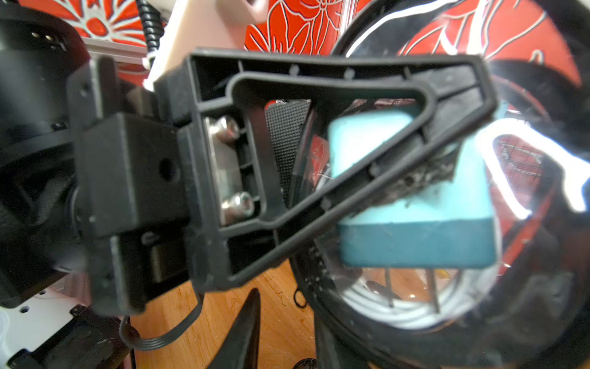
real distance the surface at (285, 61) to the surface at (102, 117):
6 centimeters
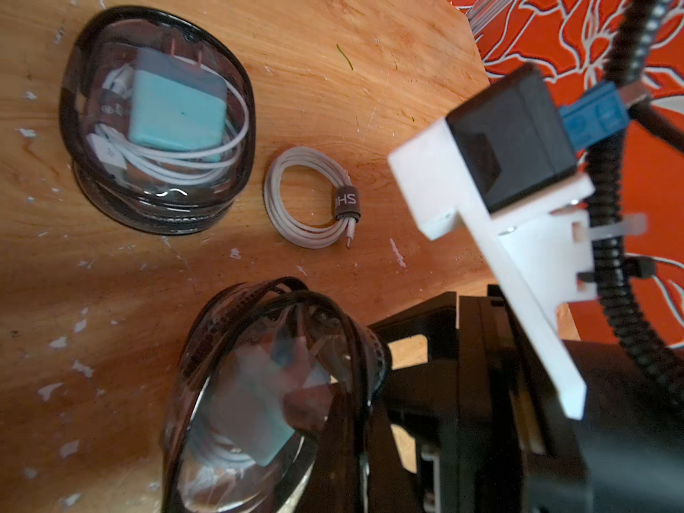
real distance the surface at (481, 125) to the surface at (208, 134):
14 centimeters
